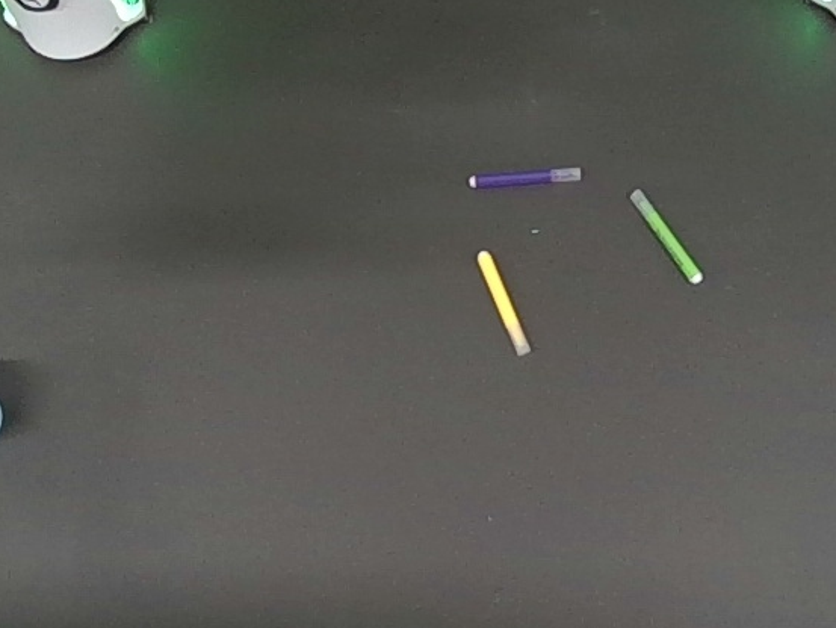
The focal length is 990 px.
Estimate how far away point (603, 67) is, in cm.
122.6
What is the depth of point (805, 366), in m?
1.08
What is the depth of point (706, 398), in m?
1.07
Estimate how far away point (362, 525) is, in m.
1.04
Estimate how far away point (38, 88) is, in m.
1.25
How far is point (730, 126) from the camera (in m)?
1.19
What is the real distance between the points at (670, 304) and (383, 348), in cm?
32.9
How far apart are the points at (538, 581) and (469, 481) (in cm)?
12.7
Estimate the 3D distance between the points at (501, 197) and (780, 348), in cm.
36.3
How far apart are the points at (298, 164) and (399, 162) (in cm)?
12.4
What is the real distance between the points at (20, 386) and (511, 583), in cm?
59.2
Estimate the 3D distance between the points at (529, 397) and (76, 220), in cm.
58.5
